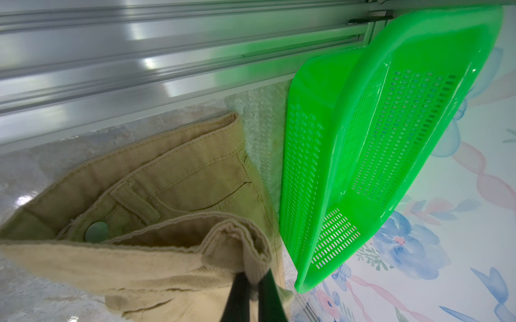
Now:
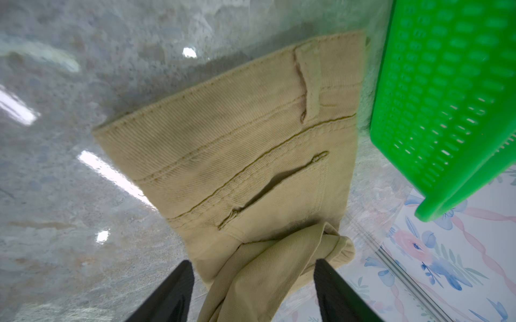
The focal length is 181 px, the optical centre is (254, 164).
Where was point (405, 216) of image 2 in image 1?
hidden
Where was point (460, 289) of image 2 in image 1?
out of view
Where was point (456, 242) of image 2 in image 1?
[350, 301]
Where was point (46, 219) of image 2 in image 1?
[73, 295]
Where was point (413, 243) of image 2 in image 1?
[327, 301]
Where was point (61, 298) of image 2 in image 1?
out of view
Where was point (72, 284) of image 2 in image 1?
out of view
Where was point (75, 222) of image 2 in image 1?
[88, 296]
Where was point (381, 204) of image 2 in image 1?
hidden
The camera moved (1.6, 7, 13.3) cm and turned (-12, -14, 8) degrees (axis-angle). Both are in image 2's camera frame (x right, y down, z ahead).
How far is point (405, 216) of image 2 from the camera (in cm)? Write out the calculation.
Same point in image 1: hidden, so can't triangulate
Depth by eye ≈ 57.1 cm
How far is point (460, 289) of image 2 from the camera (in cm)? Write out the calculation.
Same point in image 1: out of view, so can't triangulate
Depth by eye ≈ 52.3 cm
